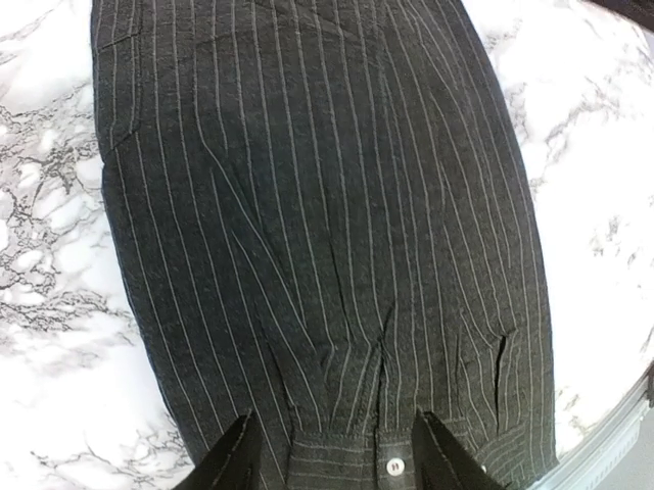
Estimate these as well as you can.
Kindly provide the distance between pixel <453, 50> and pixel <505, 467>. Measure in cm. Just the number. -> 33.5
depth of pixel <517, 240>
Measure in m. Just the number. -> 0.229
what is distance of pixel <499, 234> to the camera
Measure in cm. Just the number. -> 22.4
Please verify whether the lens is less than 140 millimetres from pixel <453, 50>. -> nope
